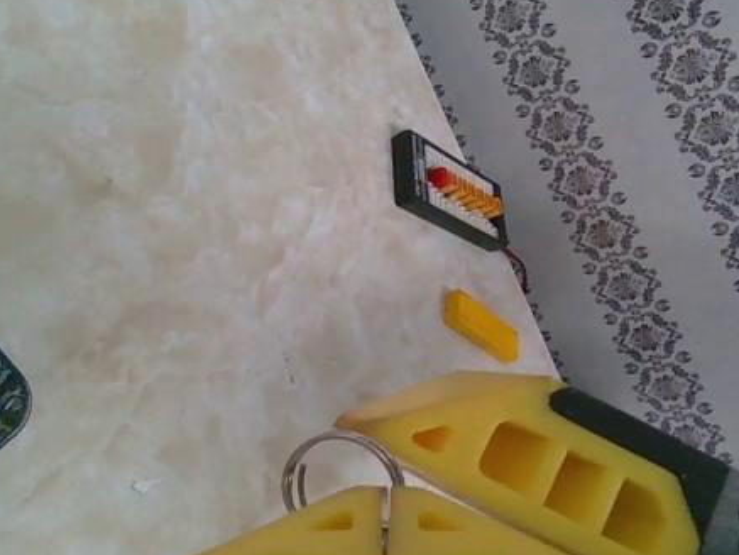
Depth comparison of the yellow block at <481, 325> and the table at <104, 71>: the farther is the yellow block.
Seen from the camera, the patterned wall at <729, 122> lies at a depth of five hundred eighty-five millimetres.
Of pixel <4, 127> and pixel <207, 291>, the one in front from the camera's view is pixel <4, 127>.
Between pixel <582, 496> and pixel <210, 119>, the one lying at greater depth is pixel <210, 119>.
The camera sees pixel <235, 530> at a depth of three hundred fifty-two millimetres.
